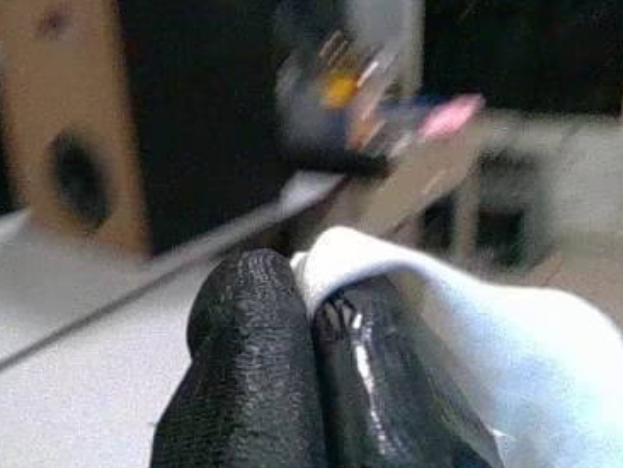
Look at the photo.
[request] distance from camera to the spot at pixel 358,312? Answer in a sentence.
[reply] I'd estimate 7.7 centimeters.
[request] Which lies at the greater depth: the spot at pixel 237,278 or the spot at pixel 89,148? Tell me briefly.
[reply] The spot at pixel 89,148, I'd say.
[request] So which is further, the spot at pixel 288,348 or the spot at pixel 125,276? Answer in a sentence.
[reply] The spot at pixel 125,276 is deeper.
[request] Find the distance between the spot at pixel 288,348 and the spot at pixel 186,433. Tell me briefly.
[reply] approx 1.4 centimeters
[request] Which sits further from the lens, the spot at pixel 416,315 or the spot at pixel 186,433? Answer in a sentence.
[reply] I'd go with the spot at pixel 416,315.
